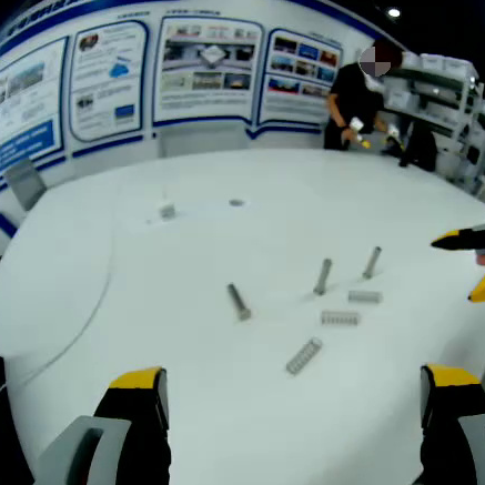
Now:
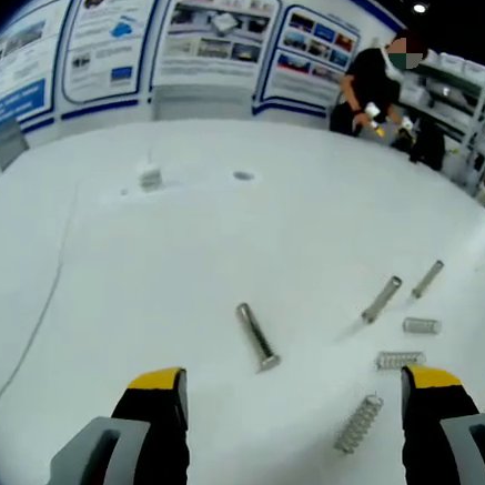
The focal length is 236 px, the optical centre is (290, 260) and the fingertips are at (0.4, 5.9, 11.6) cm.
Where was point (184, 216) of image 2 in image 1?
[194, 236]
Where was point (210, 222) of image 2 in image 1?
[212, 238]
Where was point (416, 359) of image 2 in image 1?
[356, 319]
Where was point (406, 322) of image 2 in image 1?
[351, 294]
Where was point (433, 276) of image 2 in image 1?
[376, 258]
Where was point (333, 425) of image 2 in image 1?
[286, 358]
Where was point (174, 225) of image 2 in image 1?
[187, 242]
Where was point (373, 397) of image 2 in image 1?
[315, 339]
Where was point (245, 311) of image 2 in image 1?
[231, 287]
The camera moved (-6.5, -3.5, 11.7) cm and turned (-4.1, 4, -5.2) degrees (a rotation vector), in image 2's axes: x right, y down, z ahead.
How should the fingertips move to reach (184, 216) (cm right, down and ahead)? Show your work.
Same point in image 1: (194, 236)
Lens distortion: too large to triangulate
Depth by eye ≈ 27.9 cm
Right of the camera ≈ -13.6 cm
Down from the camera ≈ -5.7 cm
Offset = (right, down, depth) - fingertips = (-13.6, -5.7, 27.9) - (0.4, 5.9, 11.6) = (-14.0, -11.6, 16.3) cm
Would closing now pinch that exact spot? no
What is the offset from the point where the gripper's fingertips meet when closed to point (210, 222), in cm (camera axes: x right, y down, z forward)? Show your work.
Same point in image 1: (212, 238)
Lens distortion: too large to triangulate
Depth by eye ≈ 28.4 cm
Right of the camera ≈ -10.1 cm
Down from the camera ≈ -4.8 cm
Offset = (right, down, depth) - fingertips = (-10.1, -4.8, 28.4) - (0.4, 5.9, 11.6) = (-10.5, -10.7, 16.8) cm
Would closing now pinch that exact spot? no
